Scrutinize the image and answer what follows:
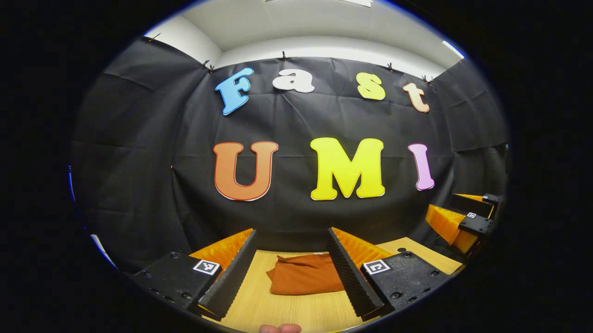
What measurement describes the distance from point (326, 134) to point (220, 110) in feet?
1.884

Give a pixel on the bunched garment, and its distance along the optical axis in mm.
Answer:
(303, 275), 456 mm

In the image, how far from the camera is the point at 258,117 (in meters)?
0.658

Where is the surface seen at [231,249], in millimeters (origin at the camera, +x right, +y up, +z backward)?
(-51, -71, -94)

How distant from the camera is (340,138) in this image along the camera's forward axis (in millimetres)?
645

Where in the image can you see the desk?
(287, 310)

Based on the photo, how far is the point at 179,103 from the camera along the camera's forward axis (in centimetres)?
56.8

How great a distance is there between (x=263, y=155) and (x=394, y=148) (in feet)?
2.116

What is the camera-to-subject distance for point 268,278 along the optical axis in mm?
444

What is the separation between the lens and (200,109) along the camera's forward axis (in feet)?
2.124

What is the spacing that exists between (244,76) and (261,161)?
61.3cm

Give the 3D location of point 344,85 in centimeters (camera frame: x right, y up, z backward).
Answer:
(27.5, 53.7, -66.8)

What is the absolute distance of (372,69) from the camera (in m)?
0.656

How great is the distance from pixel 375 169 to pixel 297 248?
0.575 metres

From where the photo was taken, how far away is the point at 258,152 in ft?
2.105

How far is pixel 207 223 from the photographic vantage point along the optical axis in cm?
63.9
